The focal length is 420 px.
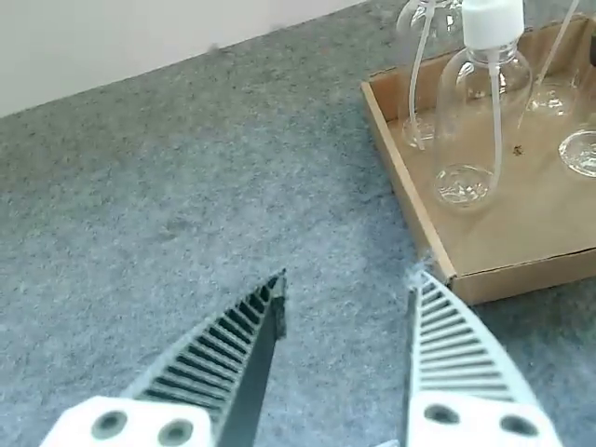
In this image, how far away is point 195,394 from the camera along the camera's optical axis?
0.09m

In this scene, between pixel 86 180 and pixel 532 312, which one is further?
pixel 86 180

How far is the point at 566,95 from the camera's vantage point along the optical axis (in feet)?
0.93

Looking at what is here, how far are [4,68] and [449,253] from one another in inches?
16.41

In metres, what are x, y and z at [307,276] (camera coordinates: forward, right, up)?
(0.254, 0.006, -0.032)

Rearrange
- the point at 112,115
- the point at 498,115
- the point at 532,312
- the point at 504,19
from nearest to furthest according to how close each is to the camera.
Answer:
the point at 504,19 → the point at 498,115 → the point at 532,312 → the point at 112,115

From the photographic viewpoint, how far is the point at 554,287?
0.720 feet

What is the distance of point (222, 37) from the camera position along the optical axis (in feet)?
1.31

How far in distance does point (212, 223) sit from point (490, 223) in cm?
17.7

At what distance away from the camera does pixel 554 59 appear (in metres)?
0.28

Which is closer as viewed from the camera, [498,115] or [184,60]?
[498,115]

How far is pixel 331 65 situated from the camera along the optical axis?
0.36 meters

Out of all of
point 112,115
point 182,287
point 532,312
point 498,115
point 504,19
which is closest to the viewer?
point 504,19

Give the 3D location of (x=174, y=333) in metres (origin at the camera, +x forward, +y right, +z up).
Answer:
(0.251, -0.073, -0.066)

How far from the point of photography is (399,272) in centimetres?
24.3

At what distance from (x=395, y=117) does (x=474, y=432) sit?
0.844ft

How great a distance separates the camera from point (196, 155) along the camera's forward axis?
331 millimetres

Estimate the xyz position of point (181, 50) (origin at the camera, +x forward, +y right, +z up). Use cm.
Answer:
(40.1, -11.0, 16.3)

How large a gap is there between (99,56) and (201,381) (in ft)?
1.29

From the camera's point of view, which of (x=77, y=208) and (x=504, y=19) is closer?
(x=504, y=19)

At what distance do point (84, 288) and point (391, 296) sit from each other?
202 millimetres

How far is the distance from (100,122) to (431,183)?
29.3cm

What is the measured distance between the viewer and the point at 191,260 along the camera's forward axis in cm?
27.8
